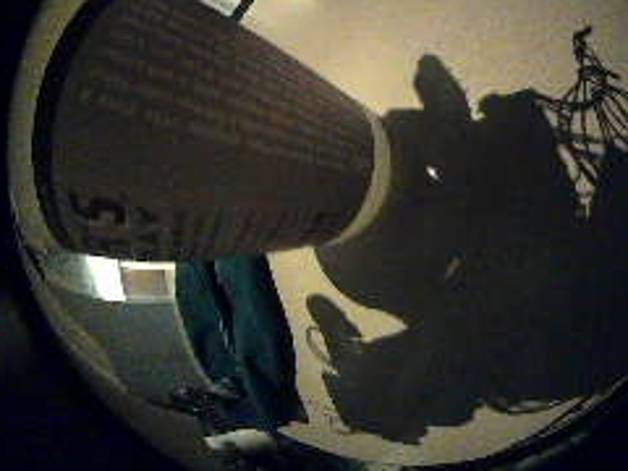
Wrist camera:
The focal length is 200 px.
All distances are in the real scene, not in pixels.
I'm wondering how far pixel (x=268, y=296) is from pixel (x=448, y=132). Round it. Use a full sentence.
Measured in 3D, the distance from pixel (x=448, y=132) to pixel (x=268, y=296) is 0.17 m.
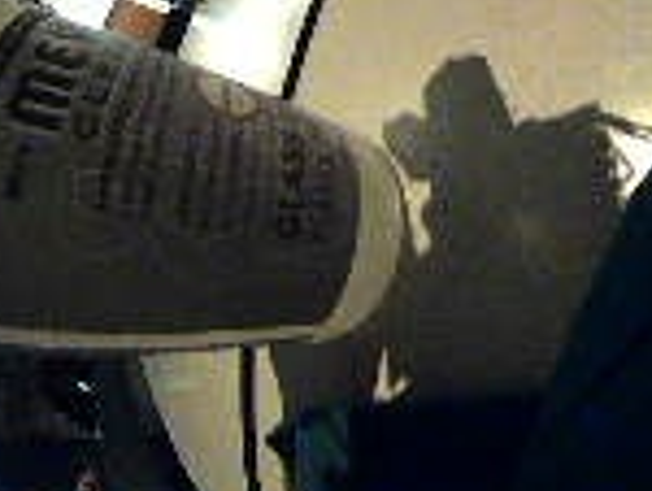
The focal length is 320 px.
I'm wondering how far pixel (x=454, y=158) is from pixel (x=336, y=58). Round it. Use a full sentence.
Measured in 3D, the distance from pixel (x=336, y=58) to pixel (x=454, y=158) is 0.10 m.
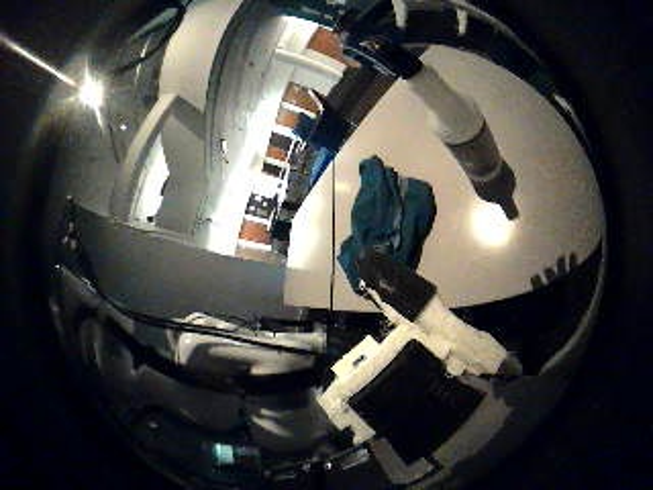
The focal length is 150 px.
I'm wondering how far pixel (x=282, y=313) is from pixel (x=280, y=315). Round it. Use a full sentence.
Measured in 3D, the distance from pixel (x=280, y=315) to pixel (x=282, y=313) is 0.05 m.
